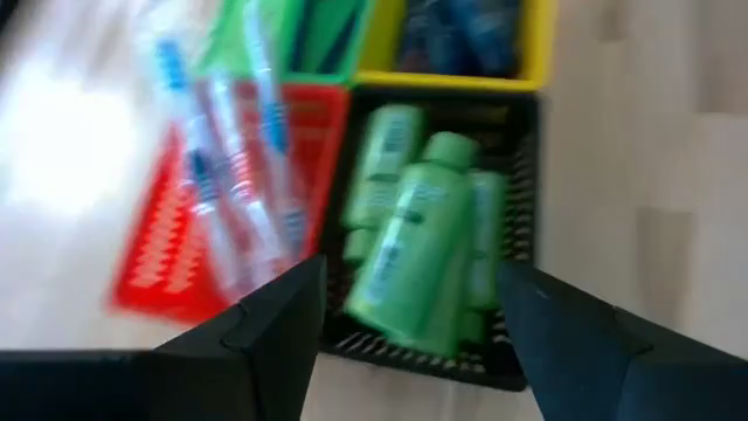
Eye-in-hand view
Q: Provide the 3D position vector of the green mini bottle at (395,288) in the camera's frame, axes x right, y down, z forward, in cm.
A: (0.9, 3.6, 18.6)
